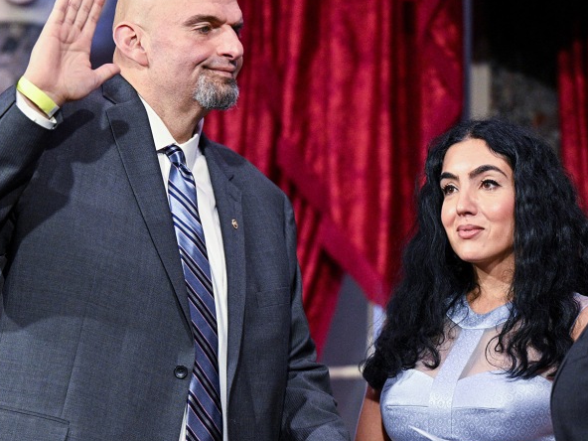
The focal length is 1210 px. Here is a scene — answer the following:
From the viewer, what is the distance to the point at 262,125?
14.5 feet

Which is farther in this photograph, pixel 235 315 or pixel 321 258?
pixel 321 258

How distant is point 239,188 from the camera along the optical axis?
2570 mm

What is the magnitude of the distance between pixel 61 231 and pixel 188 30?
585 mm

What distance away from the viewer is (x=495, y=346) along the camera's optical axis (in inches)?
97.9

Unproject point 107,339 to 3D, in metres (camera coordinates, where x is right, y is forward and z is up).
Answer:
(-0.33, 2.17, -0.21)

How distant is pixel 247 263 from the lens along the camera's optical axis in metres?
2.44

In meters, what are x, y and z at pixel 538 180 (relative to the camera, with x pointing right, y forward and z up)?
(0.54, 2.63, 0.09)

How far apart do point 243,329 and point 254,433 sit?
0.67 feet

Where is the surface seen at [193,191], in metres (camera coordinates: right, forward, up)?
(-0.20, 2.43, 0.06)

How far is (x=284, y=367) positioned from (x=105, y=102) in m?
0.64

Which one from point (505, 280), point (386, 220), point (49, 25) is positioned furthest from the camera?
point (386, 220)

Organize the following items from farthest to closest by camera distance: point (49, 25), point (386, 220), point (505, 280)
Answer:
point (386, 220) > point (505, 280) > point (49, 25)

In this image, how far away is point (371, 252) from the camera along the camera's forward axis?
13.8 ft

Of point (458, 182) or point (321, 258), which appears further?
point (321, 258)

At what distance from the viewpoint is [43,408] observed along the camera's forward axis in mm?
2099

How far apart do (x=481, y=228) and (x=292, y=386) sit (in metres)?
0.53

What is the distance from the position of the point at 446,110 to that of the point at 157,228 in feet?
6.75

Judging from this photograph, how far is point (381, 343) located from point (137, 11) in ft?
2.91

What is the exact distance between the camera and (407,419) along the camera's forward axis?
2.49 metres

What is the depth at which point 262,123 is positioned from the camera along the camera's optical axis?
4.43 metres

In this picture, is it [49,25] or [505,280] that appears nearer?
[49,25]

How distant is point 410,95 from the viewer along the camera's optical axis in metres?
4.28
